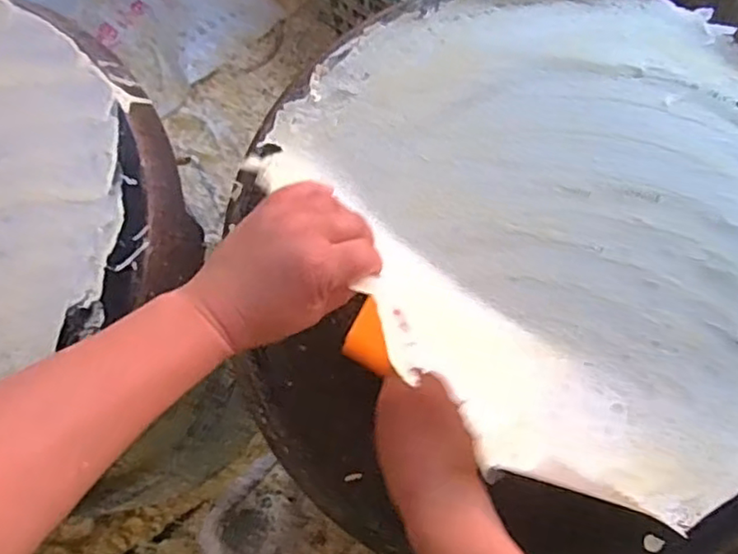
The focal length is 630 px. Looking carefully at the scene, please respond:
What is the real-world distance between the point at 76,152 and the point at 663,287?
59.5 centimetres

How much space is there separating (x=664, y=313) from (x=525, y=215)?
16.3 cm

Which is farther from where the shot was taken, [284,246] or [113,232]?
[113,232]

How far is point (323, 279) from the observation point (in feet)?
1.324

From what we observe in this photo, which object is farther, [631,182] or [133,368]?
[631,182]

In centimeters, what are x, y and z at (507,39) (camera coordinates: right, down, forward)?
(15.2, -25.7, 66.4)

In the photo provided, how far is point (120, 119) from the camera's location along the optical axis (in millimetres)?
693

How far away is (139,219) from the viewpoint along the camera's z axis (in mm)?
660

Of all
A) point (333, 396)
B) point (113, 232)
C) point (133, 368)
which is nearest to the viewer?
point (133, 368)

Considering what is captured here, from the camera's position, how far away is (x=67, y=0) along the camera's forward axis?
1.639 metres

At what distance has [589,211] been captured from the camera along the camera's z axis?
60.4 centimetres

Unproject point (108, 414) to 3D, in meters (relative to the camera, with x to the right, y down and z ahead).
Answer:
(-0.134, 0.072, 0.354)

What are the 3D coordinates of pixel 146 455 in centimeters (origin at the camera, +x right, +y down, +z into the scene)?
(-29.7, 24.4, 91.2)

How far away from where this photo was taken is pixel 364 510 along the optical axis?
57.5 centimetres

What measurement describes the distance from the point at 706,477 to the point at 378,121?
0.459 meters

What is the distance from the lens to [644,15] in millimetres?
664

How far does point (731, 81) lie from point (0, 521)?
721mm

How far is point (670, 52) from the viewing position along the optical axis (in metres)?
0.648

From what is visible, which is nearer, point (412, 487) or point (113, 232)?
point (412, 487)

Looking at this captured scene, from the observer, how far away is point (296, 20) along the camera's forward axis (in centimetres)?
161.6

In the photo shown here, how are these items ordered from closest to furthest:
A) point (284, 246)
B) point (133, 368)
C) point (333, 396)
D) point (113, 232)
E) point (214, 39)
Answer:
1. point (133, 368)
2. point (284, 246)
3. point (333, 396)
4. point (113, 232)
5. point (214, 39)

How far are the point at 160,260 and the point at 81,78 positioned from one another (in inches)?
8.50

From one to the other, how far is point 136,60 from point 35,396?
4.758 ft
